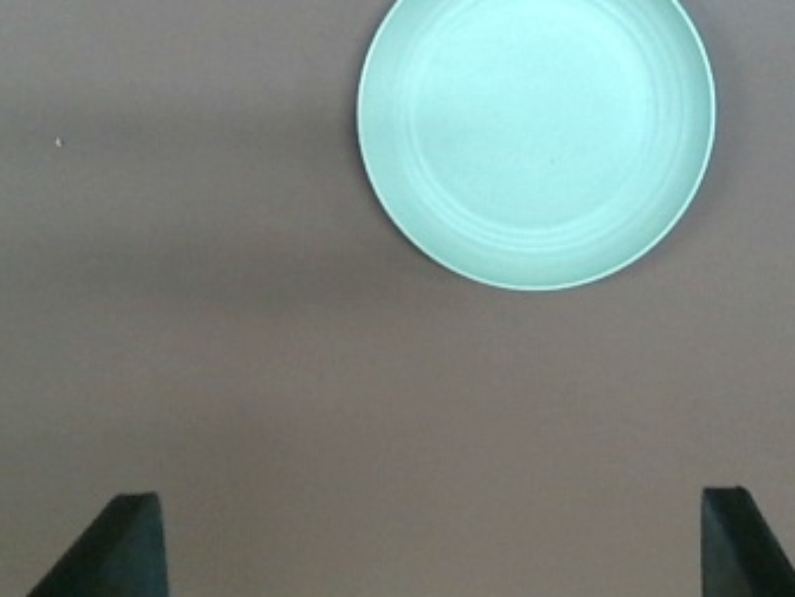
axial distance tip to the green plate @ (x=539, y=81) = 43.0 centimetres
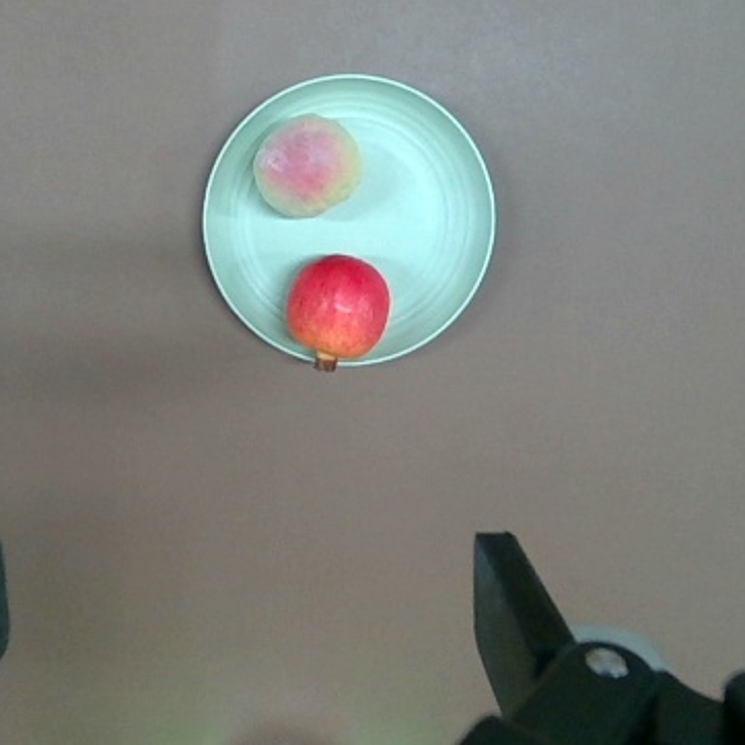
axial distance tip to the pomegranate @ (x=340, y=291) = 41.1 centimetres
